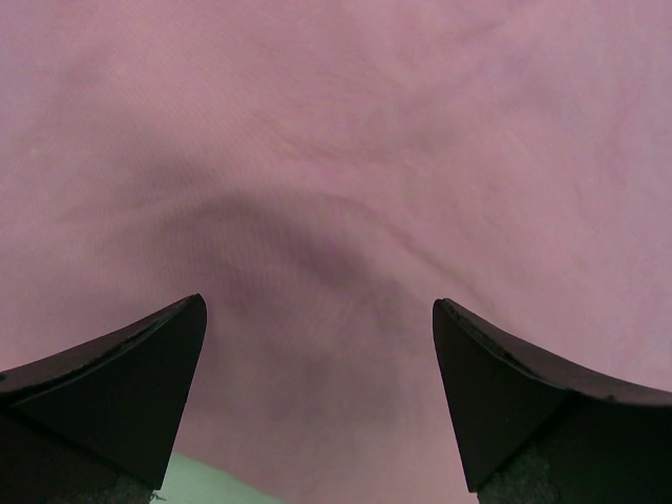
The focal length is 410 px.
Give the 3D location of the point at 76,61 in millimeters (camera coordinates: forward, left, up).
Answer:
(140, 89, 67)

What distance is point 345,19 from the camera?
0.525 ft

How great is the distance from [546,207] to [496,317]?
0.06 meters

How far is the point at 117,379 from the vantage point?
90mm

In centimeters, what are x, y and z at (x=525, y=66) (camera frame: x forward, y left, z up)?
(18.2, -8.5, 8.4)

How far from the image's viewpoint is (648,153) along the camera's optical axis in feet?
0.67

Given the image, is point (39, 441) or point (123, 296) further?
point (123, 296)

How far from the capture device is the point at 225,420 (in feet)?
0.56

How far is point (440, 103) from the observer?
0.573ft

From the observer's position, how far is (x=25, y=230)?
0.471ft

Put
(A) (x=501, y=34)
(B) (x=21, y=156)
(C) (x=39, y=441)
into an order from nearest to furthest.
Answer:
(C) (x=39, y=441) < (B) (x=21, y=156) < (A) (x=501, y=34)

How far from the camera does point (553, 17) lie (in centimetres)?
18.2

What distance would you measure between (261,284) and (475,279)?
97mm

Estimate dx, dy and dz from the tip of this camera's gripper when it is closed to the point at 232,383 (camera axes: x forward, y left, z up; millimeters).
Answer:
(21, 37, -35)

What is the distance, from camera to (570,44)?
0.19m

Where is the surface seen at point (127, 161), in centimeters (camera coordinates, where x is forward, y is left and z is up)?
(14.9, 7.5, 3.5)

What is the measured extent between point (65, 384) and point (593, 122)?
0.23 m

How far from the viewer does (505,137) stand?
0.605ft

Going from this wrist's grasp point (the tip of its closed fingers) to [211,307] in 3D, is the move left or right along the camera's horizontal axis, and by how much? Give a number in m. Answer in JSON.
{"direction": "left", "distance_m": 0.043}

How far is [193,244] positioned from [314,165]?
56 millimetres

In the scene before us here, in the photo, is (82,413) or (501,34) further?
(501,34)

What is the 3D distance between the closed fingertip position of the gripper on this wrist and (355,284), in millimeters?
31

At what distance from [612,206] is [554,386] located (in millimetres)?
174

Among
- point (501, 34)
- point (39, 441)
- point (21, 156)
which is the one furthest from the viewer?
point (501, 34)

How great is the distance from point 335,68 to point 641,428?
0.498ft

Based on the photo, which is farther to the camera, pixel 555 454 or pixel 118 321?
pixel 118 321

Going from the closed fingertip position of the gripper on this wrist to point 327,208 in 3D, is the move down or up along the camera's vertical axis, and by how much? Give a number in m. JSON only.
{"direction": "up", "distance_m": 0.037}
